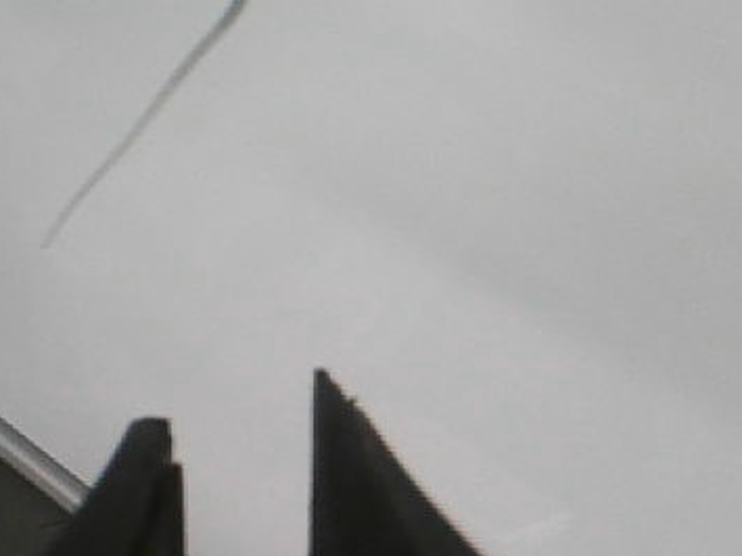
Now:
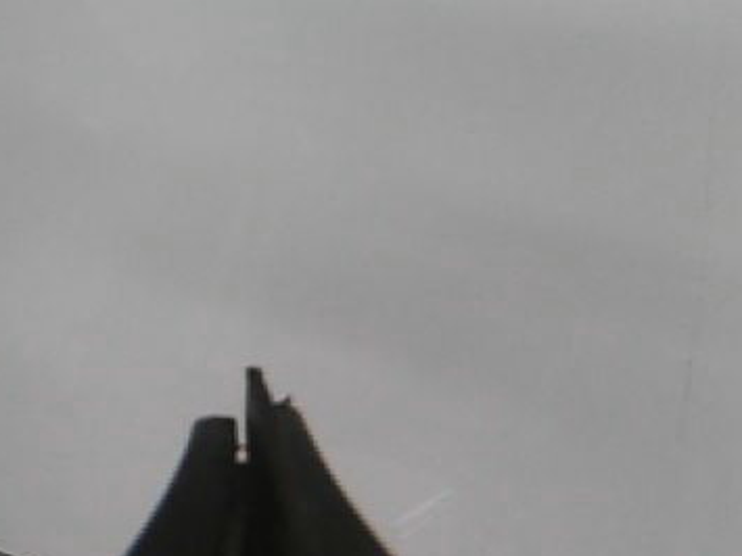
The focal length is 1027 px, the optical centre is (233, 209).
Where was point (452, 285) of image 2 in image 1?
[688, 482]
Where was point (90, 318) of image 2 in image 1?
[300, 373]
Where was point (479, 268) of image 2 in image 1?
[724, 477]
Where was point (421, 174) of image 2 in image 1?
[690, 365]
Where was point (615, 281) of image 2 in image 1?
out of view
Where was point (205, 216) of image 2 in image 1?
[445, 322]
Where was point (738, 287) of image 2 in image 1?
out of view
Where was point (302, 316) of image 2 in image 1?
[515, 451]
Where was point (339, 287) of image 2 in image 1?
[564, 439]
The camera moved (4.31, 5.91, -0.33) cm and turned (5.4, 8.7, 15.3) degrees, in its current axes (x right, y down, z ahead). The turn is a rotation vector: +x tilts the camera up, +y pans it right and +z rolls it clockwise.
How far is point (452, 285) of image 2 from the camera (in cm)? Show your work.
Match in image 1: (688, 482)
Lens distortion: small
With the camera's turn undone = (688, 482) rotated by (-5.4, -8.7, -15.3) degrees = (587, 462)
Disparity in y = 462 - 285 = 177 px
Pixels from centre = 462 - 209 = 253 px
Depth = (focal length * move down - pixels from centre * move ahead) / disparity = (1027 * 5.91 - 253 * (-0.33)) / 177 = (6069.57 - (-83.49)) / 177 = 6153.06 / 177 = 34.8 cm
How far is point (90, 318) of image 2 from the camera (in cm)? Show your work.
Match in image 1: (300, 373)
Lens distortion: small
With the camera's turn undone = (300, 373) rotated by (-5.4, -8.7, -15.3) degrees = (200, 470)
Disparity in y = 470 - 318 = 152 px
Pixels from centre = 470 - 209 = 261 px
Depth = (focal length * move down - pixels from centre * move ahead) / disparity = (1027 * 5.91 - 261 * (-0.33)) / 152 = (6069.57 - (-86.13)) / 152 = 6155.7 / 152 = 40.5 cm
